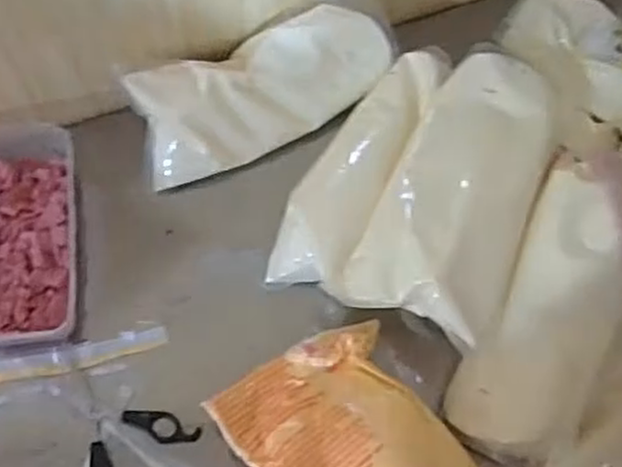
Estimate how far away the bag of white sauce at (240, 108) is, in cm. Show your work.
Edge pixels: (147, 136), (393, 47)
Real span ≈ 24.0 cm
Apparent span = √((393 − 147)² + (136 − 47)²) = 262 px
Focal length ≈ 730 px
Depth = focal length × real span ÷ apparent span = 730 × 24.0 ÷ 262 = 66.9 cm
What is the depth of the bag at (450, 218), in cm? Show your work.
Edge pixels: (529, 66), (408, 311)
Real span ≈ 22.2 cm
Apparent span = √((529 − 408)² + (311 − 66)²) = 273 px
Depth = focal length × real span ÷ apparent span = 730 × 22.2 ÷ 273 = 59.4 cm
